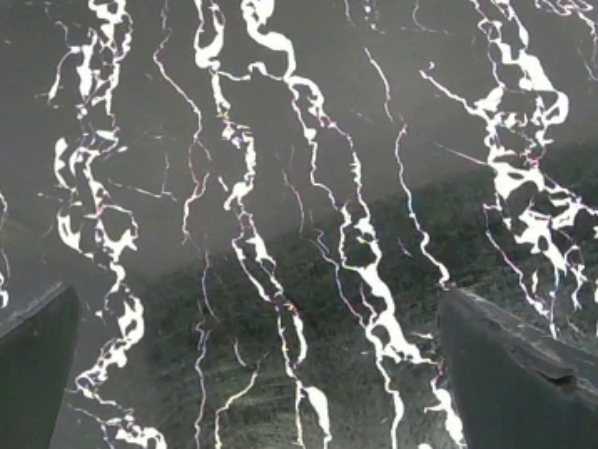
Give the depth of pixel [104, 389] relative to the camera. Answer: about 15.4 in
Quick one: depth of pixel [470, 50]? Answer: about 16.3 in
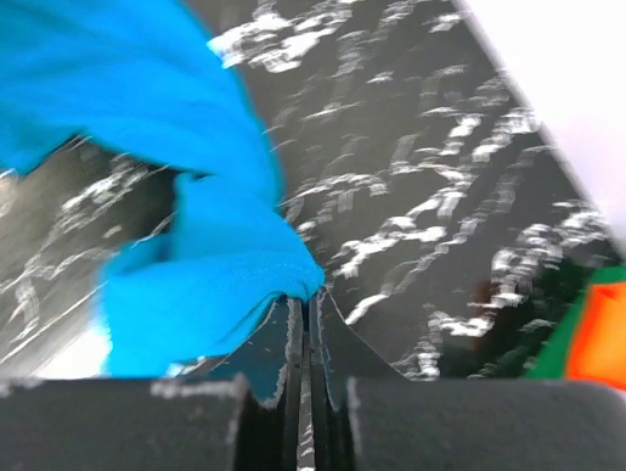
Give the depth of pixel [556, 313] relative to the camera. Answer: about 20.4 in
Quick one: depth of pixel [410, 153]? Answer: about 18.4 in
